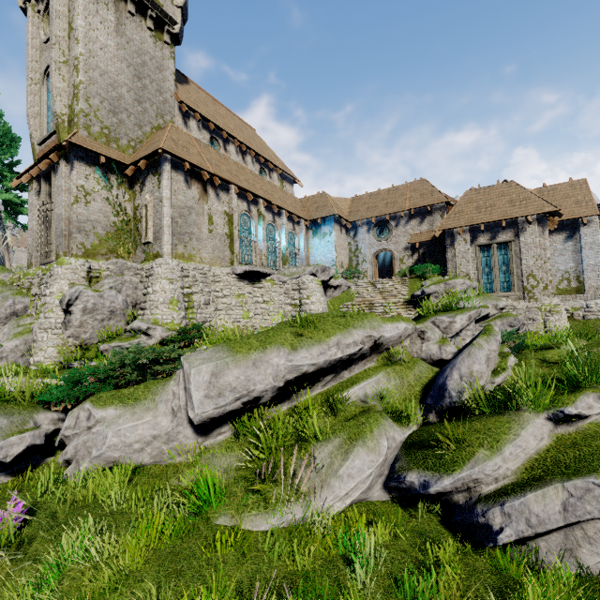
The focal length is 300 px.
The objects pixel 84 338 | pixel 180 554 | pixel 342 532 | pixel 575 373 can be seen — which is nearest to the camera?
pixel 180 554

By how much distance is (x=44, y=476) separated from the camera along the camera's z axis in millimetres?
6652

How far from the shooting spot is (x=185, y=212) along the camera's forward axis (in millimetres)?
17188

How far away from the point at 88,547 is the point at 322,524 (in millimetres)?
3662

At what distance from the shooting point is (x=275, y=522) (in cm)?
530

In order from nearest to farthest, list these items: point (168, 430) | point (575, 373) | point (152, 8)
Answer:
point (575, 373) → point (168, 430) → point (152, 8)

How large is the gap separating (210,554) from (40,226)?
20.2 m

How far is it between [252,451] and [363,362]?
159 inches

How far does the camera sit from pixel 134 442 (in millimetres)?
6660

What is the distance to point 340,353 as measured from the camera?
7824mm

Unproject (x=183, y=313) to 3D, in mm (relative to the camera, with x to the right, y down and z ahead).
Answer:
(-5857, 682, 15055)

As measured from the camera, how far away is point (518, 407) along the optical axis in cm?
582

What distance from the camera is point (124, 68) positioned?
699 inches

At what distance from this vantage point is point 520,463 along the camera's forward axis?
5.10 metres

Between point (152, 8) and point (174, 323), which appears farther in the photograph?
point (152, 8)

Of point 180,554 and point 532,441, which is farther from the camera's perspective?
point 532,441

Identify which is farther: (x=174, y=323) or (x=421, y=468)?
(x=174, y=323)

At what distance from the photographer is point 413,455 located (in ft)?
20.1

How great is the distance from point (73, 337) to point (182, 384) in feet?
31.1

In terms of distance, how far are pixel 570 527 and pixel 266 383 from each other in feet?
18.4

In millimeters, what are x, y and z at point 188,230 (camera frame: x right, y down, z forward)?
(-6417, -4034, 17328)

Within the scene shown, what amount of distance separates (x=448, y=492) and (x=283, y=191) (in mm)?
27192

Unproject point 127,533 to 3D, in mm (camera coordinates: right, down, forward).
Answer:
(-2554, 3472, 4453)
